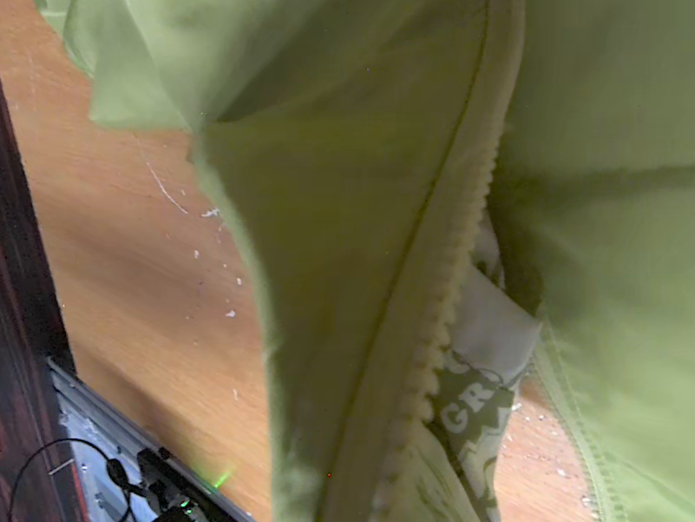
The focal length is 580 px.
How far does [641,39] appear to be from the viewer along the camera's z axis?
15.6 centimetres

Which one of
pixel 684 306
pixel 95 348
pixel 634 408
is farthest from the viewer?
pixel 95 348

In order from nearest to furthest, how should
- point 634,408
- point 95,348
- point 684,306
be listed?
point 684,306, point 634,408, point 95,348

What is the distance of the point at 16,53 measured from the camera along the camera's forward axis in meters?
0.501

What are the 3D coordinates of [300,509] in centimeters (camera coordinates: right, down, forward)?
(-0.6, 3.2, 8.1)

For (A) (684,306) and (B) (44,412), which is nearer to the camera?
(A) (684,306)

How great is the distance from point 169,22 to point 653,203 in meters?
0.190

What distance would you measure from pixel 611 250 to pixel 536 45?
0.209 feet

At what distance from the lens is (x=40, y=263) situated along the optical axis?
27.01 inches

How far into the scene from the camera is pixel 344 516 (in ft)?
0.256

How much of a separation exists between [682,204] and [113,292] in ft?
1.562

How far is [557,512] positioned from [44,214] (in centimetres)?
52.7

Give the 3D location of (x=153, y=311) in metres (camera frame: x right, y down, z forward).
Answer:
(-0.160, 0.039, 0.484)

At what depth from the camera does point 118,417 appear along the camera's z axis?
0.627 metres

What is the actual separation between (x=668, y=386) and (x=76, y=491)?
2.641ft

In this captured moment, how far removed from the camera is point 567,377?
8.67 inches

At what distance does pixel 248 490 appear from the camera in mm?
469

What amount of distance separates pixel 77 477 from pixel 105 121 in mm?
626

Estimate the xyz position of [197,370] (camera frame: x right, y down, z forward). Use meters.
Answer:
(-0.119, 0.082, 0.464)

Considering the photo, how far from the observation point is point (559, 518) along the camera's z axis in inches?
10.37

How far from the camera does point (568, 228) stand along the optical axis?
19.0 centimetres
